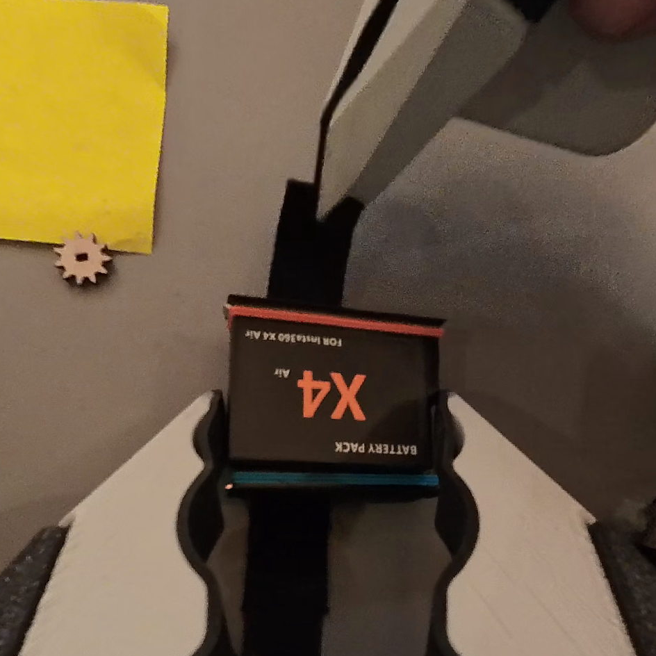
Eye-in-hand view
Query: Which of the spot at pixel 80,565 and the spot at pixel 310,369 is at the greater distance from the camera?
A. the spot at pixel 310,369
B. the spot at pixel 80,565
Result: A
Query: Which of the spot at pixel 262,617 and the spot at pixel 559,317 is at the greater distance from the camera?
A. the spot at pixel 559,317
B. the spot at pixel 262,617
Result: A
Query: Which of the spot at pixel 85,493 and the spot at pixel 427,84 is at the greater distance from the camera?
A. the spot at pixel 427,84
B. the spot at pixel 85,493
Result: B
Query: Checking: how far is the spot at pixel 159,489 from my camera right now?
A. 45 mm
B. 95 mm
Result: B
Query: What distance is there between the spot at pixel 80,565 and the spot at pixel 159,489?
Result: 20 mm.
Query: Let me check the distance from the spot at pixel 262,617 to the spot at pixel 85,493.
A. 123 mm
B. 26 mm
C. 56 mm
Result: C
